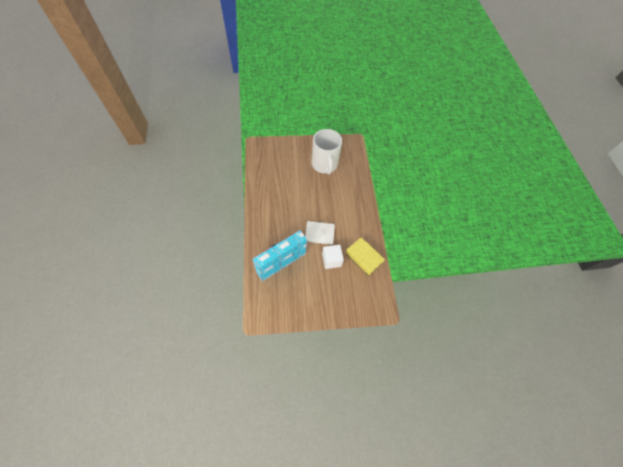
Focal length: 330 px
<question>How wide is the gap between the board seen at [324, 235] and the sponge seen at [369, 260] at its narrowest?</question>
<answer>Approximately 4.6 centimetres.</answer>
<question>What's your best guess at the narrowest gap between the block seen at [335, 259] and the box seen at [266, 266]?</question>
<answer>Approximately 4.9 centimetres.</answer>
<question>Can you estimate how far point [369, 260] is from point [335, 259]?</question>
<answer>Approximately 10.0 centimetres.</answer>
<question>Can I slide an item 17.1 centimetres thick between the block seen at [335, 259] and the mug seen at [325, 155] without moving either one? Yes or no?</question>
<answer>Yes.</answer>
